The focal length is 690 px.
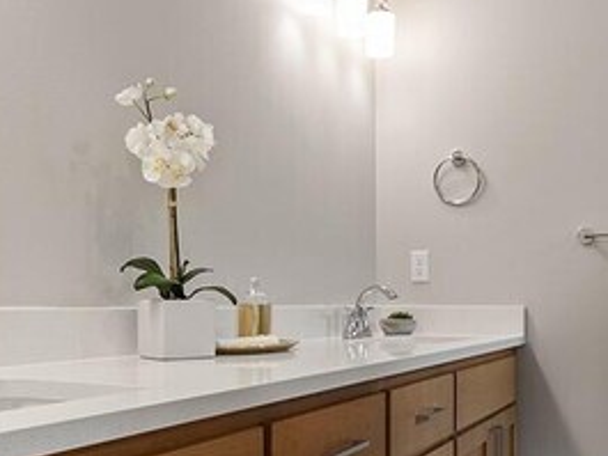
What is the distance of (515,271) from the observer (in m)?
2.29

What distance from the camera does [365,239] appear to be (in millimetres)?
2484

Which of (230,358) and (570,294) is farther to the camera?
(570,294)

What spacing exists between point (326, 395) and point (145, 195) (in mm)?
686

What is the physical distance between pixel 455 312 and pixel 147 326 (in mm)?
1345

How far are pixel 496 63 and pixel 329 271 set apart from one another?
925 millimetres

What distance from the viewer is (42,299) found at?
1.26m

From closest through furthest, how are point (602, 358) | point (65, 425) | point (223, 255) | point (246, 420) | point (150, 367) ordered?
1. point (65, 425)
2. point (246, 420)
3. point (150, 367)
4. point (223, 255)
5. point (602, 358)

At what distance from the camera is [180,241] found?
1585mm

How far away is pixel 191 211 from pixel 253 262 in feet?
0.90

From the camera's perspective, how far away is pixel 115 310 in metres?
1.37

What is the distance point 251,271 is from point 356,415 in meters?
0.78

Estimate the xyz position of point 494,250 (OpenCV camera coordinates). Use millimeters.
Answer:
(652, 85, 2336)

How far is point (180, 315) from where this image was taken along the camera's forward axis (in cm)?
132

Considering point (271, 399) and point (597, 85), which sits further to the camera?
point (597, 85)

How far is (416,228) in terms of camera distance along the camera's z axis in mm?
2486

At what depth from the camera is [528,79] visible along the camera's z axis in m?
2.35

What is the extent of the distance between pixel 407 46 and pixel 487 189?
2.03 feet

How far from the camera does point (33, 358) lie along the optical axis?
1.19 meters

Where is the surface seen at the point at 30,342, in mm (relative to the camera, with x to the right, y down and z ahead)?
(-473, 203, 1193)

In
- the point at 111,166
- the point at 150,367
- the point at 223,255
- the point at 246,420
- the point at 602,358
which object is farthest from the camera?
the point at 602,358

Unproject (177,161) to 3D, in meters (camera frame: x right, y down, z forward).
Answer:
(-0.24, -0.12, 1.34)

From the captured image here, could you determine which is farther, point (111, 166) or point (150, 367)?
point (111, 166)
